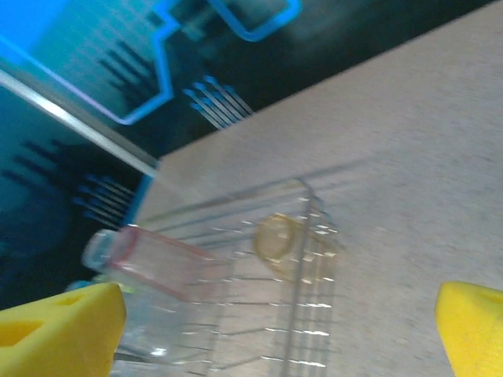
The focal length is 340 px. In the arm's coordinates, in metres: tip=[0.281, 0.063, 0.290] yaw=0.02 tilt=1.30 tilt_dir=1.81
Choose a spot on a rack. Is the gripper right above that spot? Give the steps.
Rack: pixel (264, 325)
Going straight down, the gripper lands: below the picture
Gap right in the picture: about -0.234 m
Gap up in the picture: about 0.122 m
Picture right, in the arm's axes = (cos(yaw), sin(yaw)) = (cos(0.02), sin(0.02)) = (1.000, 0.020)
Picture up, in the arm's axes = (-sin(yaw), cos(yaw)) = (-0.020, 1.000)
Move = gap right * picture right + gap up * picture up = -0.234 * (1.000, 0.020) + 0.122 * (-0.020, 1.000) = (-0.236, 0.117) m
New position = tip + move = (0.281, 0.063) + (-0.236, 0.117) = (0.045, 0.180) m
Length of the move = sqrt((-0.236)^2 + 0.117^2) = 0.263 m
Lined up (within 0.02 m)? 0.263 >= 0.02, so no
